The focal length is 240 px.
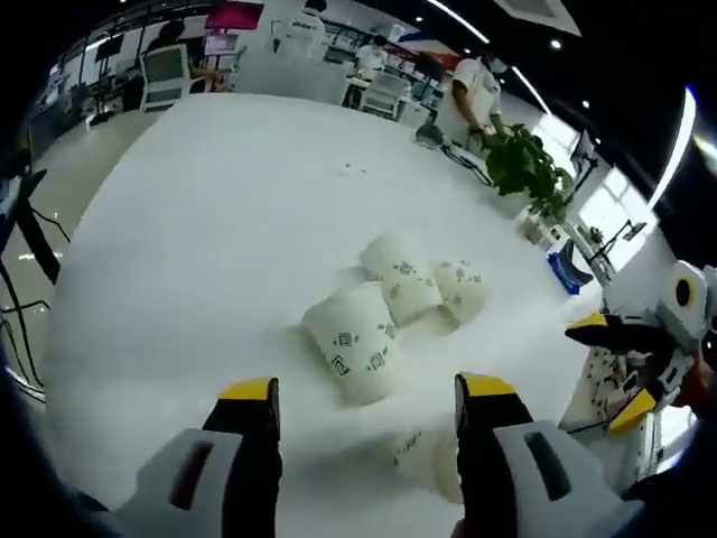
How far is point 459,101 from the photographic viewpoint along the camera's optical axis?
1139 mm

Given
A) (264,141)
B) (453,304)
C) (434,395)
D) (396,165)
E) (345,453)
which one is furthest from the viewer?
(396,165)

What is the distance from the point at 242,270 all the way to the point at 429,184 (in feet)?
1.60

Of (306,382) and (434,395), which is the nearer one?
(306,382)

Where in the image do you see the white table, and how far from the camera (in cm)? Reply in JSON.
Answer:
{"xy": [202, 224], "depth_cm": 23.0}

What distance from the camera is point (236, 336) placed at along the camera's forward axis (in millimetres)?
177

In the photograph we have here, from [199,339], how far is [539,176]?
83.4cm

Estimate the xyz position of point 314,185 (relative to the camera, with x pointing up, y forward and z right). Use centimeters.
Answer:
(13.3, 35.7, -7.9)

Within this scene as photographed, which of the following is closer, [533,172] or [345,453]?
[345,453]

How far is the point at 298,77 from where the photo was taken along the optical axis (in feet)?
2.17

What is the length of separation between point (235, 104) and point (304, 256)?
0.63 m

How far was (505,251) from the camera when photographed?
0.49 m

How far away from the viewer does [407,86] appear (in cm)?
222.1

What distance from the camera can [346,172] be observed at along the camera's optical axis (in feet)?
1.40

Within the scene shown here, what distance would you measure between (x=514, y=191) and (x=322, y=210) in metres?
0.65

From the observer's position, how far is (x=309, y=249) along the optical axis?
271 millimetres

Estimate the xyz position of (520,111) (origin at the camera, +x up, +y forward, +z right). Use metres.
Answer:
(3.978, 4.005, 3.974)

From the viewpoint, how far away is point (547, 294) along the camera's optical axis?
47.0 centimetres
